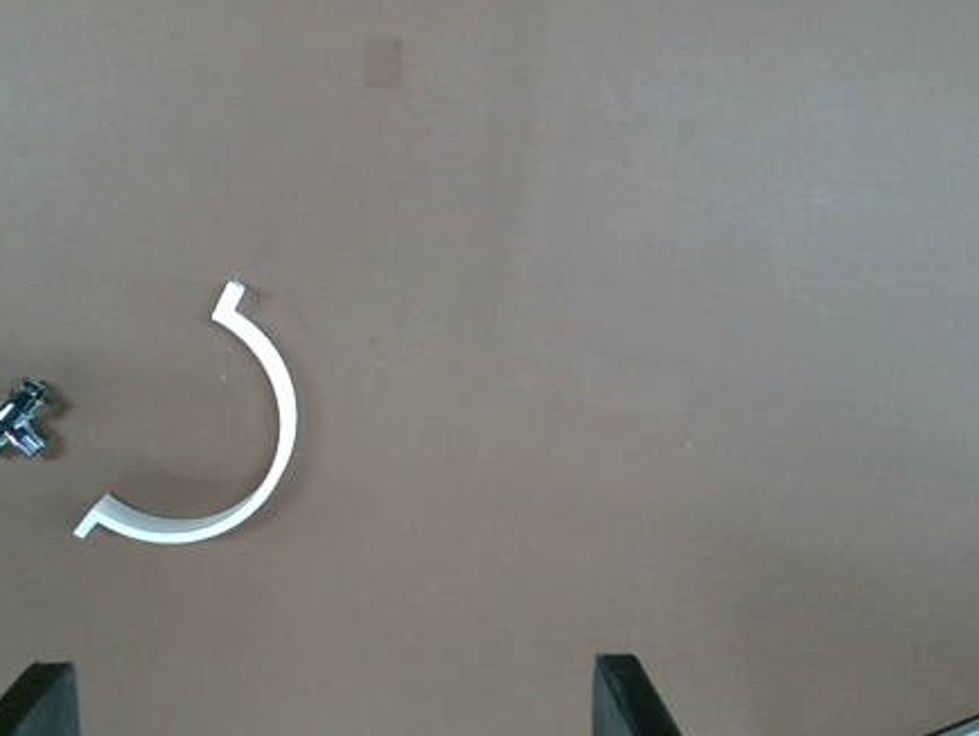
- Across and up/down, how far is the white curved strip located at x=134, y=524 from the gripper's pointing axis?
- 16.2 centimeters left; 8.9 centimeters down
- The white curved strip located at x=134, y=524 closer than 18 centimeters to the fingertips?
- nope
